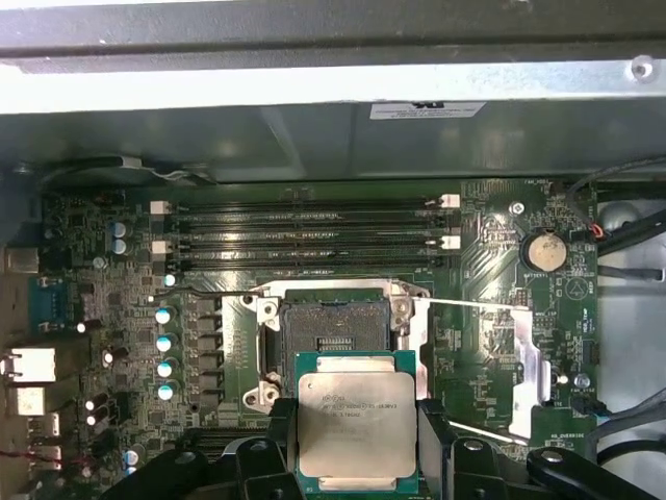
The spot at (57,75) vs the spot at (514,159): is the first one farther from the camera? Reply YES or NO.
NO
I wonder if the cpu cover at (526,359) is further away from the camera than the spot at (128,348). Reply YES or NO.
NO
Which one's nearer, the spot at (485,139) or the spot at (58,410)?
The spot at (485,139)
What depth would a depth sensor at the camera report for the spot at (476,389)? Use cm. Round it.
23 cm
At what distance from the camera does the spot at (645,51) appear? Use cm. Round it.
7 cm
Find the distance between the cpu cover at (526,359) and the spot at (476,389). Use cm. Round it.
5 cm
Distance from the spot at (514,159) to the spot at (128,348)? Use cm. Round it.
22 cm
